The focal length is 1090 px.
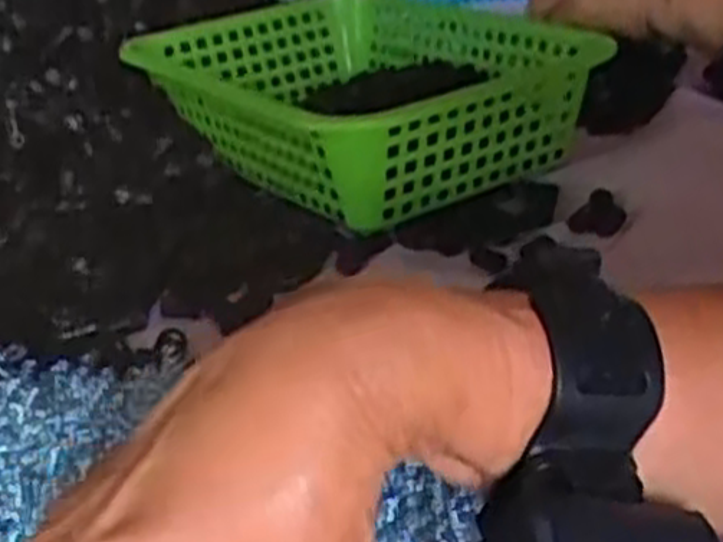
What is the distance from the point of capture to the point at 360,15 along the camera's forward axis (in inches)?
32.20

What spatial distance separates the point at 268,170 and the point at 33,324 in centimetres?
18.8

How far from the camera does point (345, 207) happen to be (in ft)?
1.95

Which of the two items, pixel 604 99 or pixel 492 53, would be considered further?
pixel 604 99

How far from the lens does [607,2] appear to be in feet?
2.44

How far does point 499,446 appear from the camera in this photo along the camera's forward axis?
0.27 meters

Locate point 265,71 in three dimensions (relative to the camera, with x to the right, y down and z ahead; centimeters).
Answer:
(-6.9, -14.3, 77.7)

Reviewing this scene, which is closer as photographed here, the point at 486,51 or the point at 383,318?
the point at 383,318

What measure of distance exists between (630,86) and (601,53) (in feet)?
0.59

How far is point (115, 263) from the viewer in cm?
57.2

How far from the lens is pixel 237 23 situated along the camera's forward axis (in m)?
0.76

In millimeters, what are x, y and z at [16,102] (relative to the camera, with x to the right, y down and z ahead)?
(-205, -100, 646)

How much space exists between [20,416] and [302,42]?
0.45 m

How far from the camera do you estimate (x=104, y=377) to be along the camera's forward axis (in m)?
0.43

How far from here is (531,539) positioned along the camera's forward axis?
265mm

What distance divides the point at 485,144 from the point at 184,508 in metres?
0.40

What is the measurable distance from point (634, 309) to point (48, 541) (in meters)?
0.16

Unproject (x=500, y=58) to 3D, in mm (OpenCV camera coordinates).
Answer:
(90, -137, 699)

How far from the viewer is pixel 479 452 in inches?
10.73

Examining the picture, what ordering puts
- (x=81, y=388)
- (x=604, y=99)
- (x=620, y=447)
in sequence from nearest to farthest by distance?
1. (x=620, y=447)
2. (x=81, y=388)
3. (x=604, y=99)

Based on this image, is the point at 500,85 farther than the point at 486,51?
No

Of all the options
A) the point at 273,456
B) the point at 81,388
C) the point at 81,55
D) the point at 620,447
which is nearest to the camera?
the point at 273,456

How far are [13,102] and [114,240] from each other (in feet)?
0.40
